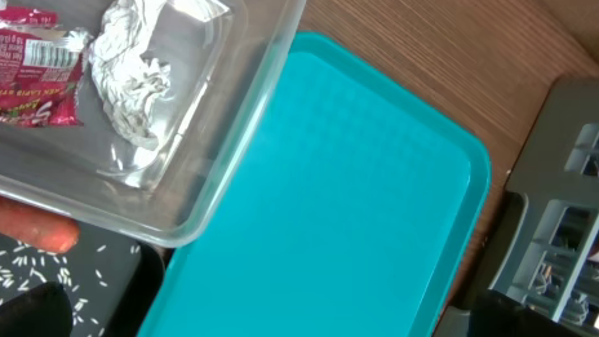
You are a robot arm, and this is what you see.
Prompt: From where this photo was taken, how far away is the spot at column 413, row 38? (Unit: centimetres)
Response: 42.4 cm from the camera.

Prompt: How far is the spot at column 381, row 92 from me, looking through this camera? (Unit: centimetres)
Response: It's 40.4 cm away.

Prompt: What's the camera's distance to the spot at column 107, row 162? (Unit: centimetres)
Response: The camera is 30.0 cm from the spot at column 107, row 162.

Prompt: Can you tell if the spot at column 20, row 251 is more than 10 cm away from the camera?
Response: Yes

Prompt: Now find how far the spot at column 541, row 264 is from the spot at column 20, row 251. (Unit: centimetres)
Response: ~48.4 cm

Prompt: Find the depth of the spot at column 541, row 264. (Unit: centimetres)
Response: It's about 45.8 cm away.

